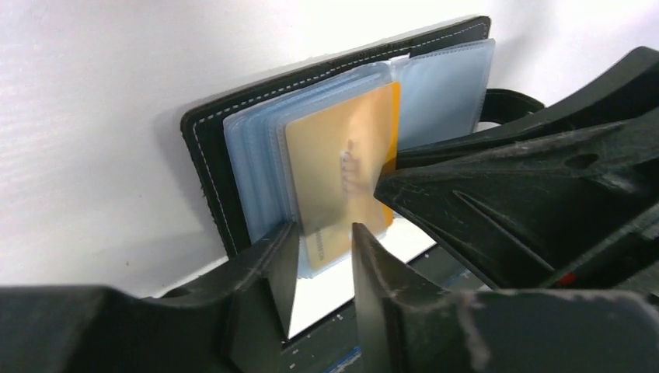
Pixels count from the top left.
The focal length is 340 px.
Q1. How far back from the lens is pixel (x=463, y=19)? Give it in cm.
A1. 16.2cm

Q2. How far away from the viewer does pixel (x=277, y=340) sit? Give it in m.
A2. 0.098m

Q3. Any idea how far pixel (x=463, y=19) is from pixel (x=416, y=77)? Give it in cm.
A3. 4.2cm

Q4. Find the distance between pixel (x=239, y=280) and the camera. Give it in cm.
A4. 8.1cm

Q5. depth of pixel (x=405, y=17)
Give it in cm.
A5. 14.1cm

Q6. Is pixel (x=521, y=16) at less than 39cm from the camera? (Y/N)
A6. Y

